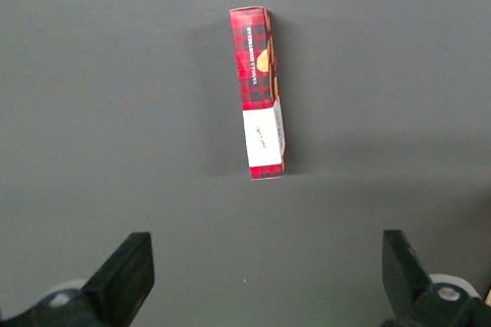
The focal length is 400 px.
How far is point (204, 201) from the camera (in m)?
0.613
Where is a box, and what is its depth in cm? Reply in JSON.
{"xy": [259, 91], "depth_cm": 48.3}
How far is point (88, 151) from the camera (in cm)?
59.7
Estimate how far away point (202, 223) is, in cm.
62.0
